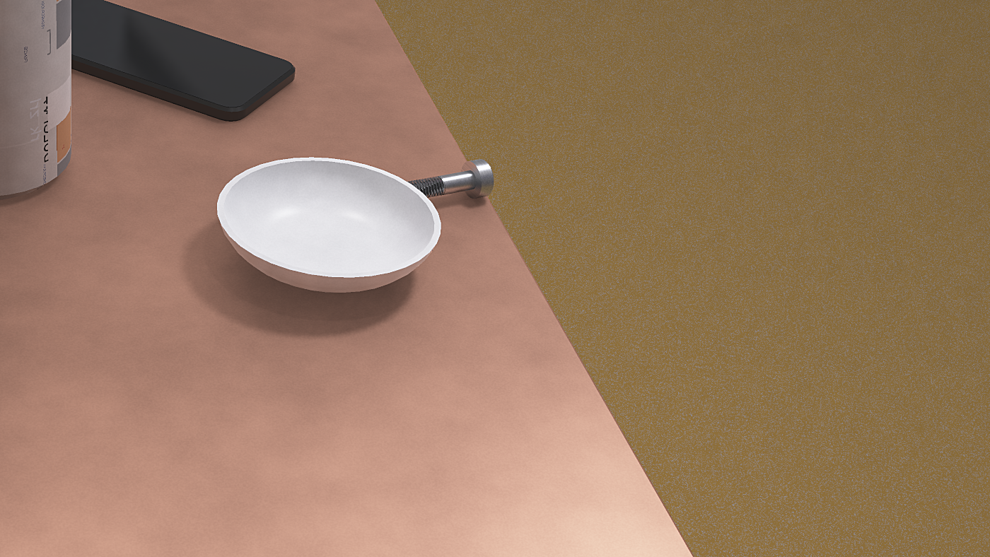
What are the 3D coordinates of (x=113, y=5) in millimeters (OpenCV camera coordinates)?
(-217, -156, 831)

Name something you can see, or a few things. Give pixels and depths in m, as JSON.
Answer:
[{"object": "bowl", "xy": [328, 223], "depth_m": 0.685}, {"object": "phone", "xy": [173, 61], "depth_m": 0.786}]

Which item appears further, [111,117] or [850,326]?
[850,326]

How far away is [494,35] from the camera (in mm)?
2832

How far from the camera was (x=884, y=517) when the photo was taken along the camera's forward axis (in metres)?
1.820

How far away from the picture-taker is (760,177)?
8.267ft

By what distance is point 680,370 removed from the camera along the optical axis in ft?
6.593

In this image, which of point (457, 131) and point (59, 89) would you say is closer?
point (59, 89)

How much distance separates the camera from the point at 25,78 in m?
0.633

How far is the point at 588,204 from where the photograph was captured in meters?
2.348

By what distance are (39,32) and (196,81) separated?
0.149 metres

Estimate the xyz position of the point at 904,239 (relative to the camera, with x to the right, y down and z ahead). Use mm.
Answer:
(678, -64, 2419)

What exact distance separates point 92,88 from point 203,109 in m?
0.061

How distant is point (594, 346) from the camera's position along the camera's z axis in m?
2.025

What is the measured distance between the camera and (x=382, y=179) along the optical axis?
69.2cm

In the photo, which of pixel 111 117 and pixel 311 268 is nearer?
pixel 311 268

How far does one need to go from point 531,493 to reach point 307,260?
166mm

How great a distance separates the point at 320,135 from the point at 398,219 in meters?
0.102
